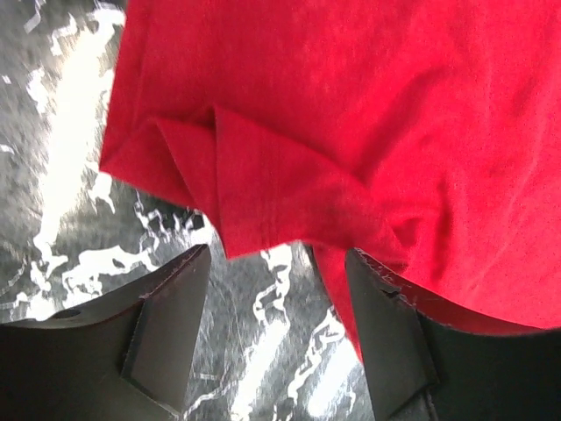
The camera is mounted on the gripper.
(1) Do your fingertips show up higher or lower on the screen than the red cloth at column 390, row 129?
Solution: lower
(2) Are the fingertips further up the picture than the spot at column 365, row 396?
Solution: yes
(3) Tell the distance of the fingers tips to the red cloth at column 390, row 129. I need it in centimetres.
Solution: ~8.0 cm
